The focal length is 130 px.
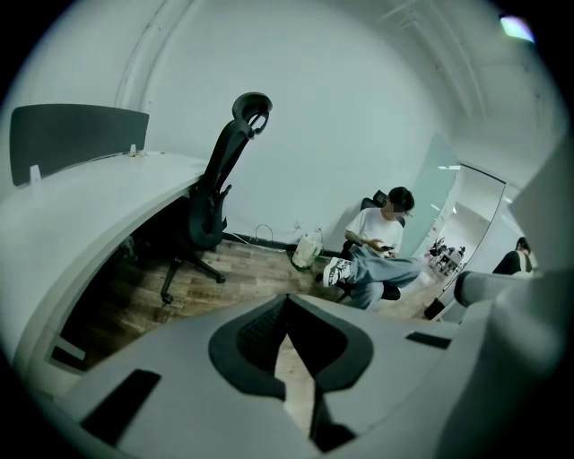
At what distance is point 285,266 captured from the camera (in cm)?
134.7

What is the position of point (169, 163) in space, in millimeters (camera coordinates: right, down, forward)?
(-562, -320, 503)

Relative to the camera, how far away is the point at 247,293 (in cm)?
93.3

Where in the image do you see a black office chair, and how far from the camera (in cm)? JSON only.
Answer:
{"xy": [211, 202], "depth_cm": 65.9}

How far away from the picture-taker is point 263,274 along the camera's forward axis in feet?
3.763

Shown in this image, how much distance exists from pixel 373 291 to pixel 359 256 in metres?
0.328

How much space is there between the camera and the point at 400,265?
0.632 metres

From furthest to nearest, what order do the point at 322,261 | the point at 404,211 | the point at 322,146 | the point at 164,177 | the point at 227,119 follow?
the point at 322,261
the point at 322,146
the point at 404,211
the point at 227,119
the point at 164,177

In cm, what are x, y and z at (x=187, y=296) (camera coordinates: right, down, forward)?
(-64.1, 43.9, 72.6)

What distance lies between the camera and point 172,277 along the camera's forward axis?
75.9cm

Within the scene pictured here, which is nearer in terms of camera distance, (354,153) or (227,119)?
(227,119)

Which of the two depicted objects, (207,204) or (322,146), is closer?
(207,204)

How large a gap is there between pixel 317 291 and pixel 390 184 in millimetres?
1536

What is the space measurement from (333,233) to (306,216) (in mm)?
455

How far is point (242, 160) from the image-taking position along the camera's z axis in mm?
972

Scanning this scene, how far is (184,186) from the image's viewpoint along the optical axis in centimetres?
38.2

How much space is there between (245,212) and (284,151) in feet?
2.089

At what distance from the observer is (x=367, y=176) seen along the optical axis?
129.8cm
